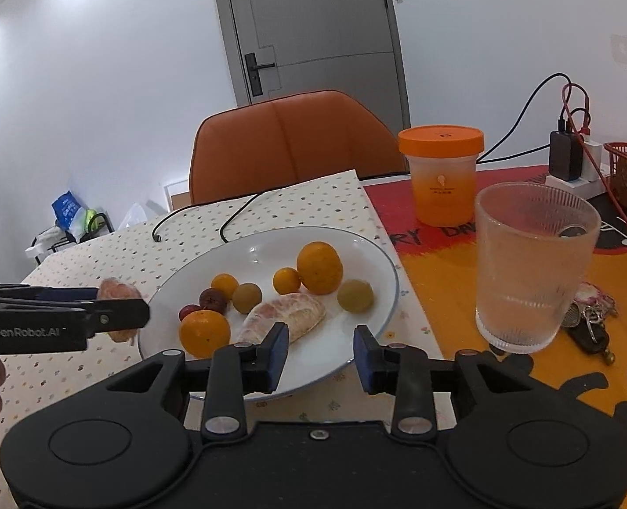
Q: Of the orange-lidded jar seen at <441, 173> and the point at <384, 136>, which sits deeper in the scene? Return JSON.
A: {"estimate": "point at <384, 136>"}
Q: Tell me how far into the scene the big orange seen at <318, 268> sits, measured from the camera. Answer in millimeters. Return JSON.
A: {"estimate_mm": 268}
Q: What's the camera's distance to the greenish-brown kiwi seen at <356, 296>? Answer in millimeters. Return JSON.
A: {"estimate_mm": 242}
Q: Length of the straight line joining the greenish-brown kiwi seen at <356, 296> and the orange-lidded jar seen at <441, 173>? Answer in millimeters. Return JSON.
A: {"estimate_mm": 186}
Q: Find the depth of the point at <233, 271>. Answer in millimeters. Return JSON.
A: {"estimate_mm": 321}
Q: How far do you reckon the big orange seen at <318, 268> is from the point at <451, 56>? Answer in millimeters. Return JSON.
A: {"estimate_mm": 1164}
